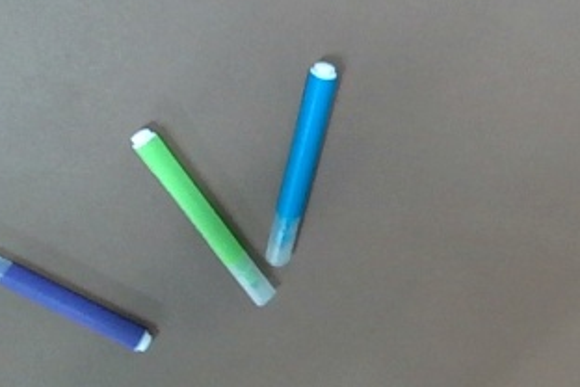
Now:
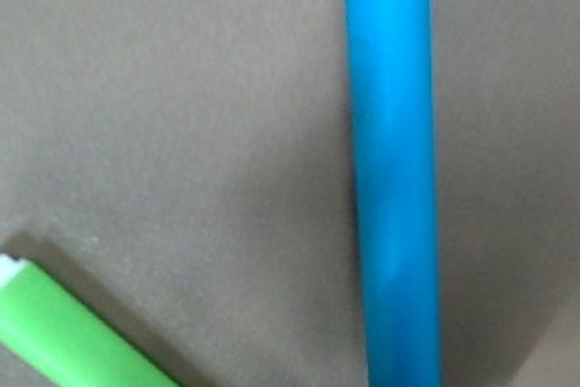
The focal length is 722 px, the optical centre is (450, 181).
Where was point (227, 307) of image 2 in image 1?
[222, 165]
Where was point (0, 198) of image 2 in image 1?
[149, 108]
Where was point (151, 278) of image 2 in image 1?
[196, 148]
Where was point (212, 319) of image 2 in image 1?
[216, 167]
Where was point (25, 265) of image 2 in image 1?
[154, 135]
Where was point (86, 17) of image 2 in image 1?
[194, 54]
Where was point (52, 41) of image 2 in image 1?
[180, 60]
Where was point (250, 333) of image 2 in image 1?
[228, 176]
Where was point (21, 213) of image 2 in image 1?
[155, 115]
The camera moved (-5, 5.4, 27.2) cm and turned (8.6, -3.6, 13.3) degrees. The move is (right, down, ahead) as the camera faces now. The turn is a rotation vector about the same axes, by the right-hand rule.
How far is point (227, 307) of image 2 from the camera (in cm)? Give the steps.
Match in image 1: (222, 165)
Lens distortion: small
Without the rotation = (222, 165) rotated by (-8.6, 3.6, -13.3) degrees = (283, 320)
Disparity in x = 283 − 227 = 56 px
Pixels from centre = 283 − 450 = -167 px
Depth = (focal length × move right − pixels from centre × move ahead) ÷ disparity = (722 × (-5) − (-167) × 27.2) ÷ 56 = (-3610 − (-4542.4)) ÷ 56 = 932.4 ÷ 56 = 16.6 cm
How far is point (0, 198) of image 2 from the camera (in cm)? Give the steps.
Match in image 1: (149, 108)
Lens distortion: small
Without the rotation = (149, 108) rotated by (-8.6, 3.6, -13.3) degrees = (204, 281)
Disparity in x = 204 − 0 = 204 px
Pixels from centre = 204 − 450 = -246 px
Depth = (focal length × move right − pixels from centre × move ahead) ÷ disparity = (722 × (-5) − (-246) × 27.2) ÷ 204 = (-3610 − (-6691.2)) ÷ 204 = 3081.2 ÷ 204 = 15.1 cm
